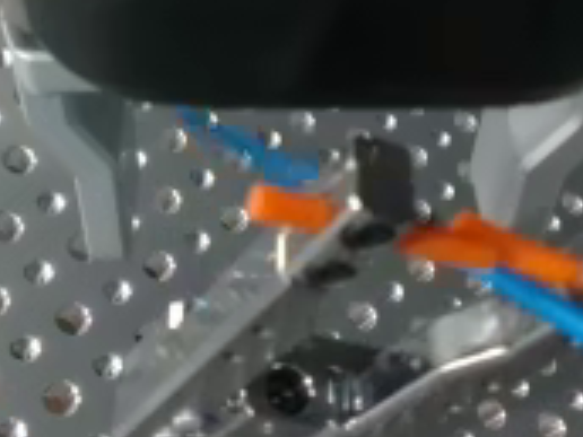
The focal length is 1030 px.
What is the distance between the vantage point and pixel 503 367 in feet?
0.346

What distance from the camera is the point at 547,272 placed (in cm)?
9.4

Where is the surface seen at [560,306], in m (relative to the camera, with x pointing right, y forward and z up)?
(0.024, 0.093, -0.008)

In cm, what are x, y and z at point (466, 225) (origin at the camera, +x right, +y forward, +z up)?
(1.5, 9.1, -0.1)

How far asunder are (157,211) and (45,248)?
3.3 cm

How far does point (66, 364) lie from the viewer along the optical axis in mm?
239

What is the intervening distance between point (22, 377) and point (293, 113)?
0.389 ft

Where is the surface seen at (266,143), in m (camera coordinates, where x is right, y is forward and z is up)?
(-0.007, 0.298, 0.022)

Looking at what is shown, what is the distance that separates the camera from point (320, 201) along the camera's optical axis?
8.5 cm

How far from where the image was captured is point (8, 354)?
0.234 meters

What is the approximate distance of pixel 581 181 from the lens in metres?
0.352

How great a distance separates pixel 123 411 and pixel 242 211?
15.9cm

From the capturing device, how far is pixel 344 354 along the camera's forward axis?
0.417 feet

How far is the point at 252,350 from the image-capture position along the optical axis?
0.103 m

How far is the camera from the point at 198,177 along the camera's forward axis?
285 millimetres
